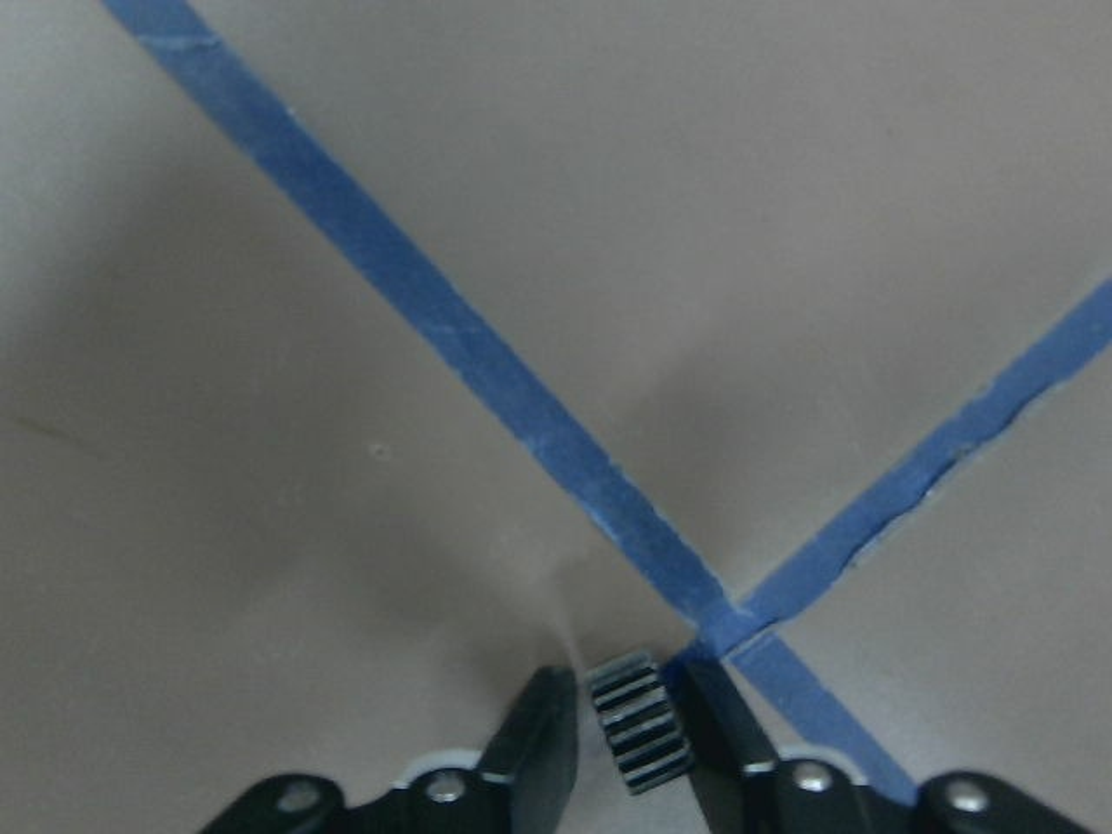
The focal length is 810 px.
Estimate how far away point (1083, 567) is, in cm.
15.4
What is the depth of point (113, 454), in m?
0.139
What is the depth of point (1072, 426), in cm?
15.0
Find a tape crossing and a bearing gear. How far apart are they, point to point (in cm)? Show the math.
Tape crossing: at (723, 626), depth ≈ 15.1 cm
Bearing gear: at (638, 725), depth ≈ 14.0 cm
Gap across the image ≈ 2.2 cm
Depth gap = 15.1 - 14.0 = 1.1 cm
Total distance = √(gap across the image² + depth gap²) = √(2.2² + 1.1²) = 2.5 cm
